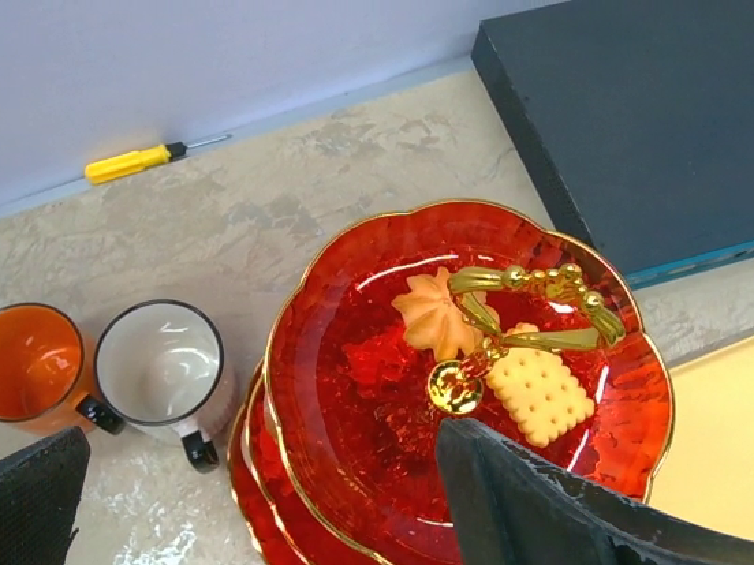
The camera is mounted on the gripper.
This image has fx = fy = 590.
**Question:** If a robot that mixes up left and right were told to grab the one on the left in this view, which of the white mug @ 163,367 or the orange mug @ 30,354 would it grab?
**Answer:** The white mug

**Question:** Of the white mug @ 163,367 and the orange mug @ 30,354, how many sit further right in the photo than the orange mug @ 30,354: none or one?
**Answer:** One

